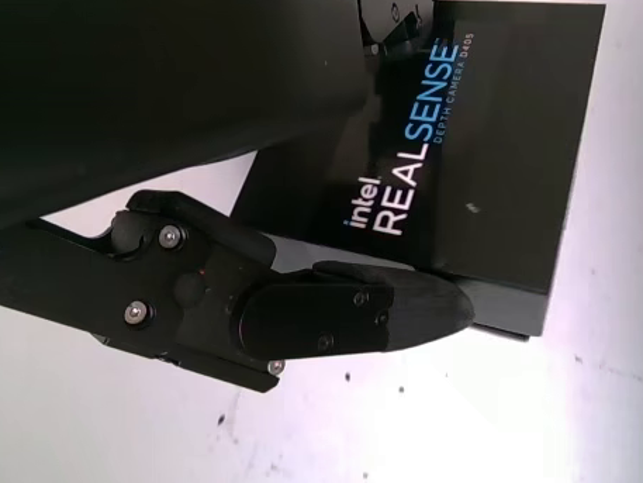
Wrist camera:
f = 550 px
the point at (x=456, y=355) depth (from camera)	9.5 inches
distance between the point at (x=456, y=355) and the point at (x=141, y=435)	5.6 inches
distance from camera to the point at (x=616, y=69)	10.1 inches
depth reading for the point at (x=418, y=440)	9.3 inches
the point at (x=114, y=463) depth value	9.6 inches
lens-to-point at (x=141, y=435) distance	9.7 inches
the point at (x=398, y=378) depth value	9.5 inches
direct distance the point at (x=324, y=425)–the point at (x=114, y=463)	3.7 inches
